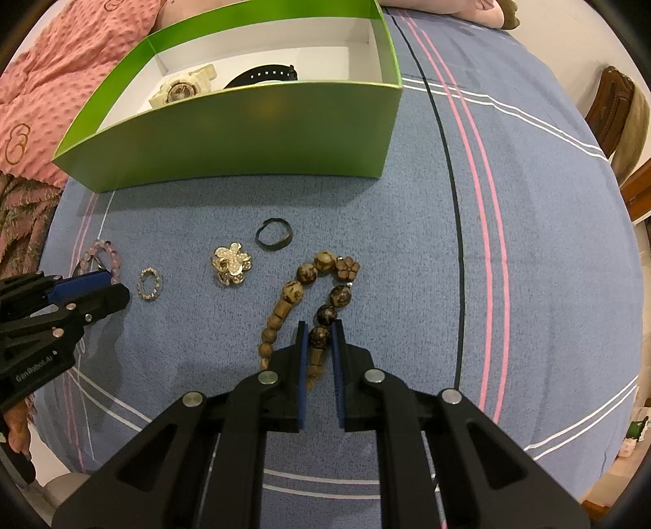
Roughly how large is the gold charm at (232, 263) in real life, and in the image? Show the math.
Real span ≈ 2.1 cm
Edges: (227, 247), (239, 283)
Apparent span = sqrt((239 - 227)^2 + (283 - 247)^2) = 38 px
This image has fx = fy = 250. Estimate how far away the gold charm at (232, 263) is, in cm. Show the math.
Depth = focal length * real span / apparent span = 250 * 2.1 / 38 = 13.8 cm
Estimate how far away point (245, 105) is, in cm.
9.6
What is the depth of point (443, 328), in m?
0.126
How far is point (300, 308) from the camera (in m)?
0.133
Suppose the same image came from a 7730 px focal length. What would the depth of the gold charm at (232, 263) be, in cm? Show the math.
Depth = focal length * real span / apparent span = 7730 * 2.1 / 38 = 427.2 cm
